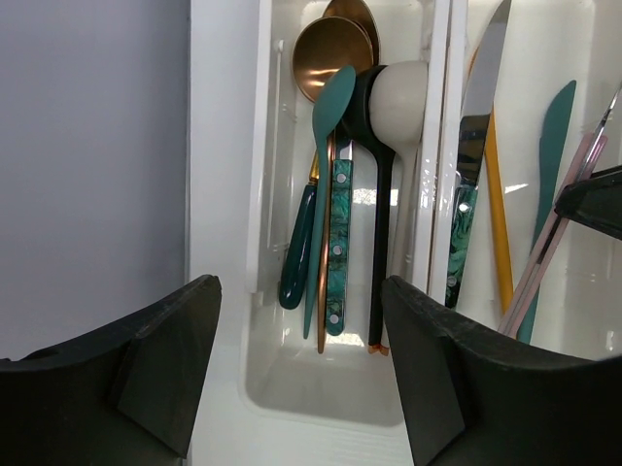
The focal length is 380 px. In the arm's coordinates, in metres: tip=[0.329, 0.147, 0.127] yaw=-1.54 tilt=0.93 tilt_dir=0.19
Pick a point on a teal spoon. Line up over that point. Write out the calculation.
Teal spoon: pixel (333, 99)
Spot straight below the gripper: (337, 266)
Gap right in the picture ≈ 0.005 m
Gap up in the picture ≈ 0.096 m
Picture right, in the arm's axes = (cos(yaw), sin(yaw)) = (cos(-1.54), sin(-1.54)) = (0.031, -1.000)
Picture up, in the arm's axes = (-sin(yaw), cos(yaw)) = (1.000, 0.031)
Move = gap right × picture right + gap up × picture up = 0.005 × (0.031, -1.000) + 0.096 × (1.000, 0.031) = (0.096, -0.002) m
New position = tip + move = (0.329, 0.147) + (0.096, -0.002) = (0.425, 0.145) m
Length of the move = √(0.096² + (-0.002)²) = 0.096 m
Lined up to begin with (within 0.02 m)? 0.096 ≥ 0.02, so no
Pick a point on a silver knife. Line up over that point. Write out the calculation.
Silver knife: pixel (482, 80)
Spot straight below the gripper: (337, 266)
Gap right in the picture ≈ 0.093 m
Gap up in the picture ≈ 0.114 m
Picture right, in the arm's axes = (cos(yaw), sin(yaw)) = (cos(-1.54), sin(-1.54)) = (0.031, -1.000)
Picture up, in the arm's axes = (-sin(yaw), cos(yaw)) = (1.000, 0.031)
Move = gap right × picture right + gap up × picture up = 0.093 × (0.031, -1.000) + 0.114 × (1.000, 0.031) = (0.117, -0.089) m
New position = tip + move = (0.329, 0.147) + (0.117, -0.089) = (0.446, 0.058) m
Length of the move = √(0.117² + (-0.089)²) = 0.147 m
Lined up to begin with (within 0.02 m)? 0.147 ≥ 0.02, so no
